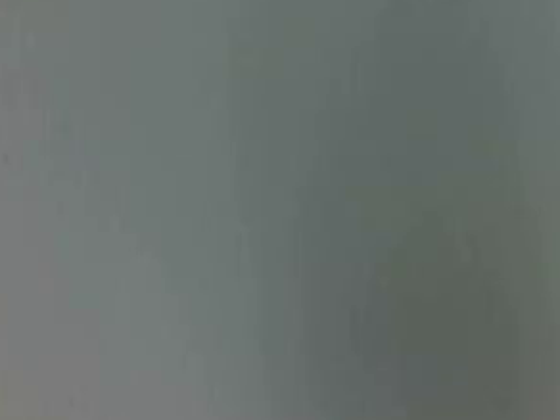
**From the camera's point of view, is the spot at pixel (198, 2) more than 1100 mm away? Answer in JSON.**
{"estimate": false}

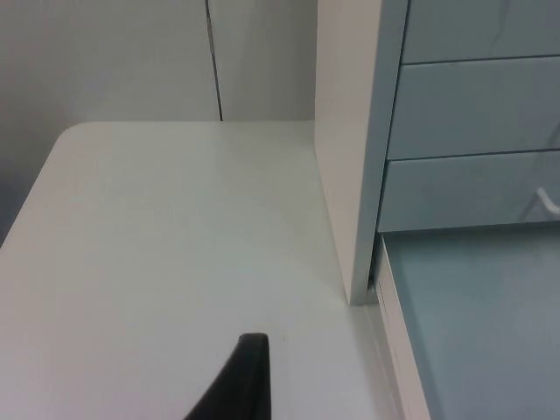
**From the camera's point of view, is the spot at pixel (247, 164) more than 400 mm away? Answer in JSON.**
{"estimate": true}

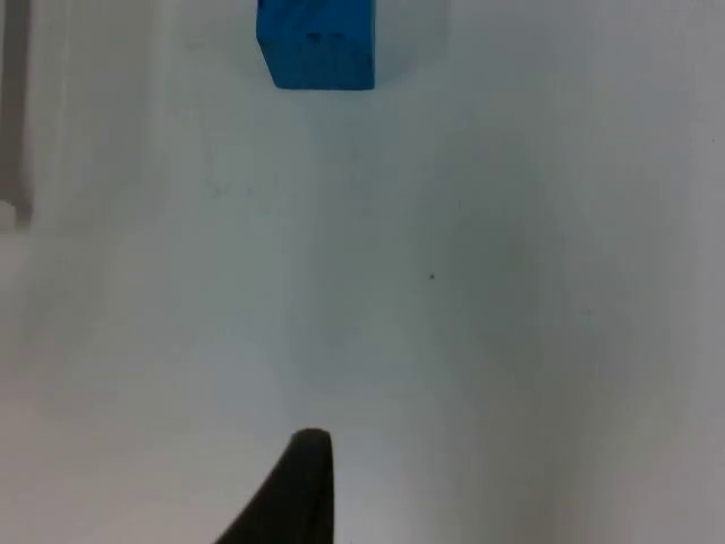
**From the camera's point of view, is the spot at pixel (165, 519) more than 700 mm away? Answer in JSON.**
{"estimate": false}

